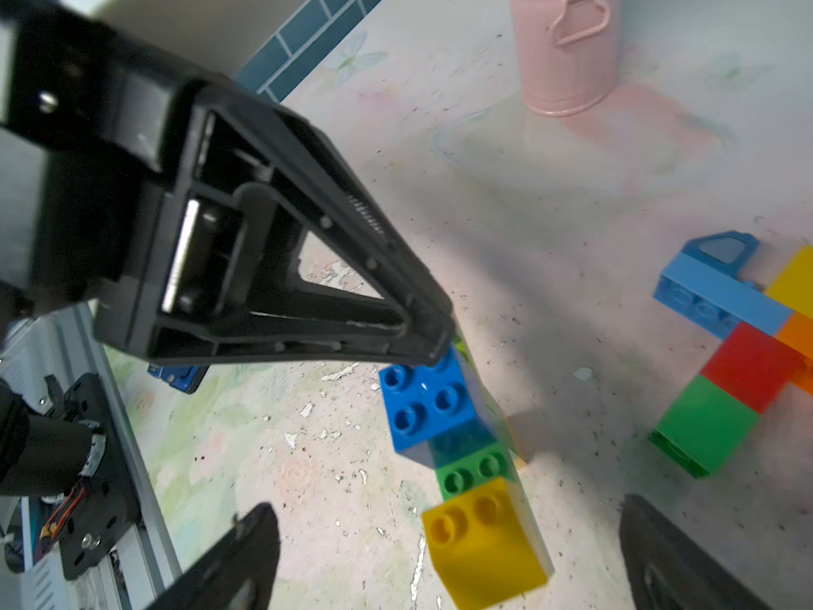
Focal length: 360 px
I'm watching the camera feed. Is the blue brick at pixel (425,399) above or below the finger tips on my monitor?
The blue brick at pixel (425,399) appears above the finger tips in the frame.

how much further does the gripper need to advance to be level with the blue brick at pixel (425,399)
I'd say 3.6 centimeters.

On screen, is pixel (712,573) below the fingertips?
Yes.

